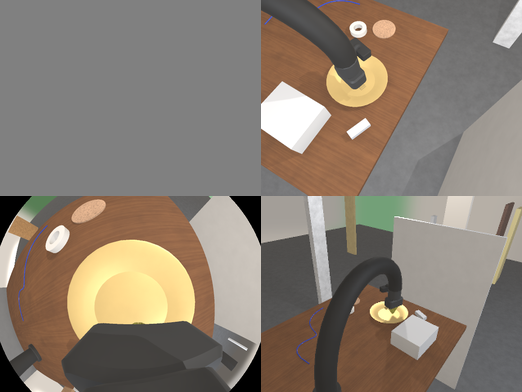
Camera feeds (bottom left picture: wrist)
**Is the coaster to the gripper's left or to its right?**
left

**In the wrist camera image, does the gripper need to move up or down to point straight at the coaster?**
up

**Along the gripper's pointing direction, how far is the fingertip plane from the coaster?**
approximately 1.3 centimeters

